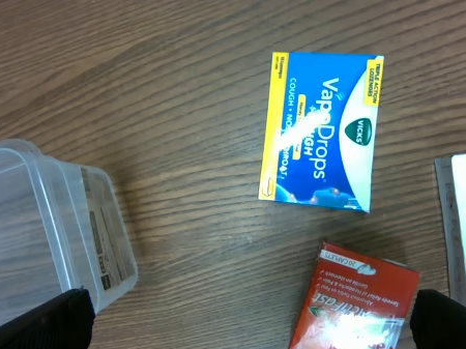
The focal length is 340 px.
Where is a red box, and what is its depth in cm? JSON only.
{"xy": [361, 290], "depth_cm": 23.4}
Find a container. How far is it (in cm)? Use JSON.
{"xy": [24, 237], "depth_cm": 31.1}
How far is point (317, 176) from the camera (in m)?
0.24
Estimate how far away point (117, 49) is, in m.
0.30
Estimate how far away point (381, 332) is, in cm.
23.2
